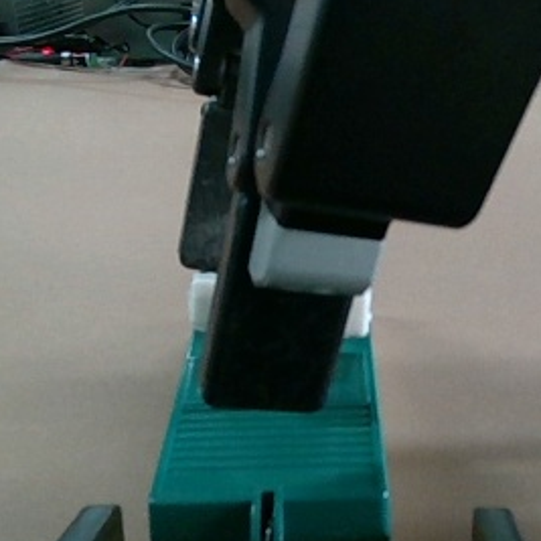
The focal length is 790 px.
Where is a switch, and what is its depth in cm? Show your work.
Location: (270, 479)
Edge pixels: (163, 446), (384, 442)
Size in pixels = √((384 − 163)² + (446 − 442)²) = 221 px
Physical size ≈ 4.2 cm
Depth = focal length × physical size / size in pixels = 790 × 4.2 / 221 = 15.0 cm
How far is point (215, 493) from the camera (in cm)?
14.1
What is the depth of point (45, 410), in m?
0.211
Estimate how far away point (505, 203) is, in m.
0.357
